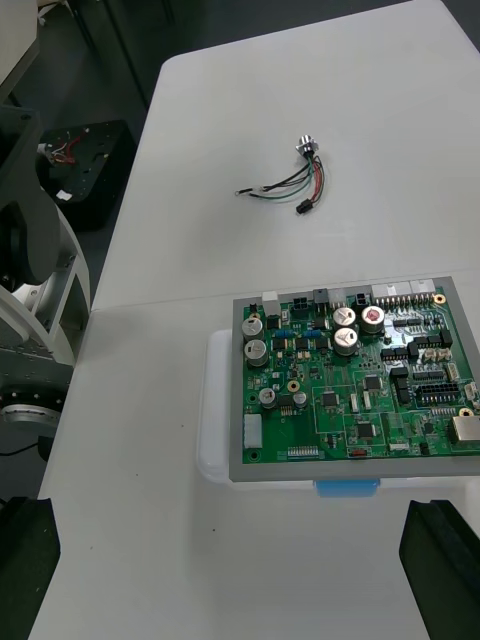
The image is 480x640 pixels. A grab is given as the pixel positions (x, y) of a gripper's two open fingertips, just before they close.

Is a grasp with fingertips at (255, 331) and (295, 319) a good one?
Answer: No

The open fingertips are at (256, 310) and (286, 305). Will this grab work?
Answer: Yes

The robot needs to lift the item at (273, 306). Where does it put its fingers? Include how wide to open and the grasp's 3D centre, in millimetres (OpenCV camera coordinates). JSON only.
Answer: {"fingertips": [[251, 311], [290, 301]], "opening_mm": 36, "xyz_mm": [33, -13, 352]}

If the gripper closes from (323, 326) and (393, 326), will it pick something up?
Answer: Yes

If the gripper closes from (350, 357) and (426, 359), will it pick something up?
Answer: No

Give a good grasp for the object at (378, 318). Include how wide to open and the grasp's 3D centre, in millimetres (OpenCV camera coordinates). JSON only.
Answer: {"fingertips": [[308, 331], [410, 328]], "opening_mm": 81, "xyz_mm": [101, 8, 322]}

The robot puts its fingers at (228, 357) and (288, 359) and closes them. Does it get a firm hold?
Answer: Yes

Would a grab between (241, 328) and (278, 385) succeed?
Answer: No

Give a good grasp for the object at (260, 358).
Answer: [[235, 364], [279, 348]]

